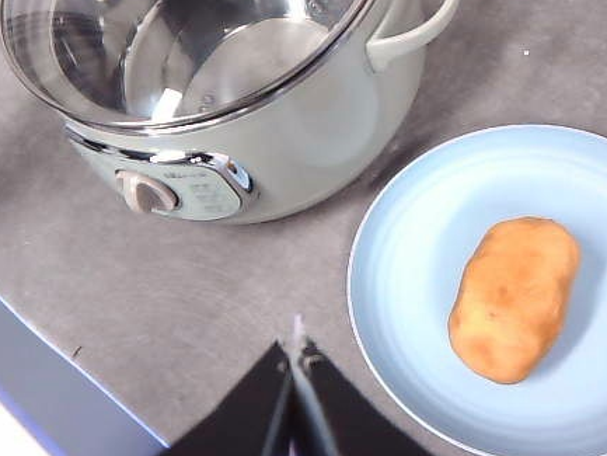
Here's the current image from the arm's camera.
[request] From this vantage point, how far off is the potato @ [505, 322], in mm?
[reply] 321
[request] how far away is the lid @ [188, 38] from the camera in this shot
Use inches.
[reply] 18.7
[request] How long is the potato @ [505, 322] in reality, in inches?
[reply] 3.5
